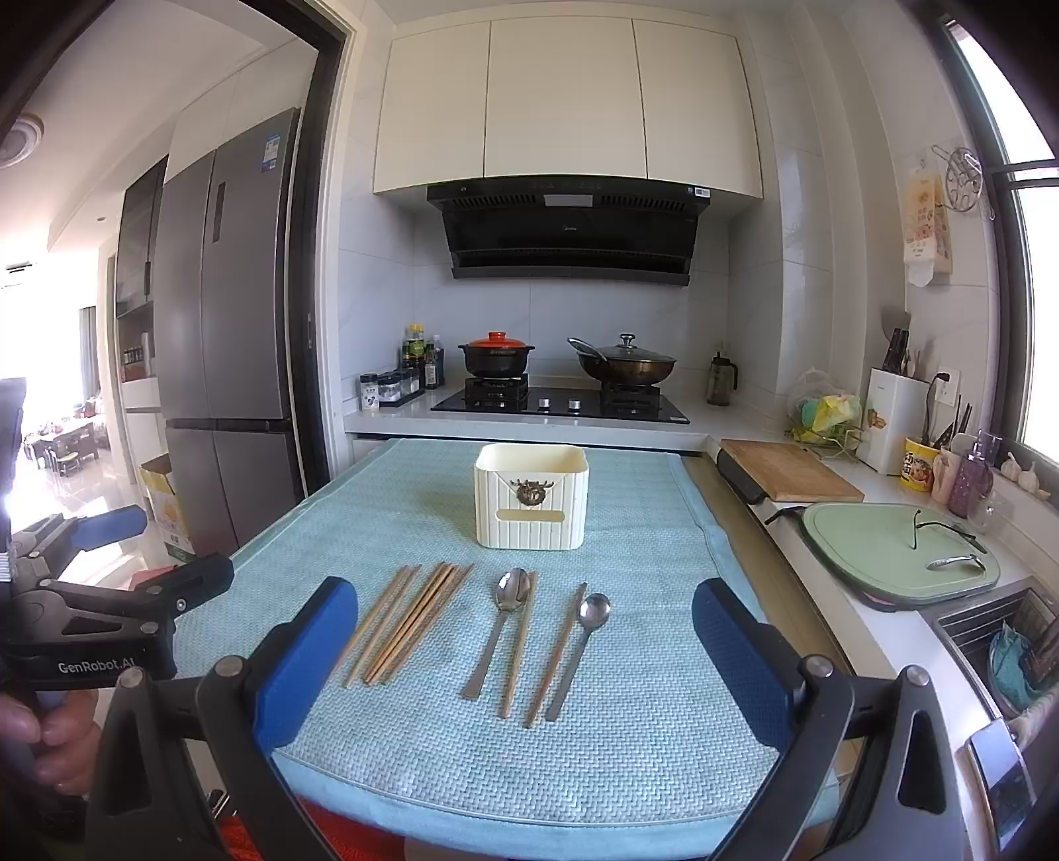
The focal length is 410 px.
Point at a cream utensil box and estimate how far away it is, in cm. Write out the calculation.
Pixel: (531, 491)
Edges: (475, 495), (586, 498)
Size in the image = sqrt((586 - 475)^2 + (498 - 495)^2) = 111 px
True size: about 15.6 cm
Distance from the camera = focal length * true size / size in the image = 410 * 15.6 / 111 = 57.6 cm
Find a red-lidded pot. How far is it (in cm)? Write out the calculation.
Pixel: (494, 357)
Edges: (464, 355), (527, 355)
Size in the image = 527 - 464 = 63 px
True size: about 20.1 cm
Distance from the camera = focal length * true size / size in the image = 410 * 20.1 / 63 = 130.8 cm
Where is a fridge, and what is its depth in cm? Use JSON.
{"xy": [222, 219], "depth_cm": 90.5}
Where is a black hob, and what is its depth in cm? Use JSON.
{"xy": [483, 396], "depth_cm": 126.7}
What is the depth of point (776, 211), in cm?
84.4
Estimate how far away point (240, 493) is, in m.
1.22
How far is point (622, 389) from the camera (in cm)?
121.2
